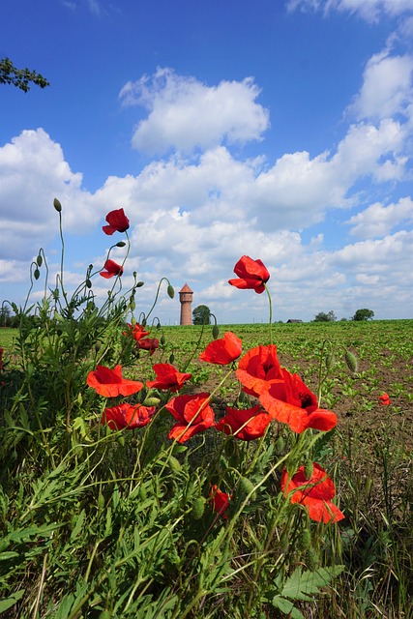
Operator: Estimate the hairy flower stem at (271, 313)'s real width, not how big it looks in the image. In centimeters, please. Number only.
Robot: 0.2
Operator: From the camera, how far is the hairy flower stem at (271, 313)? In centimeters, please. Number only.
Robot: 65.6
Operator: Find the depth of the red poppy flower at (296, 404). In centimeters, please. Number only.
Robot: 54.9
Operator: Compute the norm of the vector from the red poppy flower at (296, 404) to the hairy flower stem at (271, 313). In centimeters, please. Number only.
Robot: 14.1
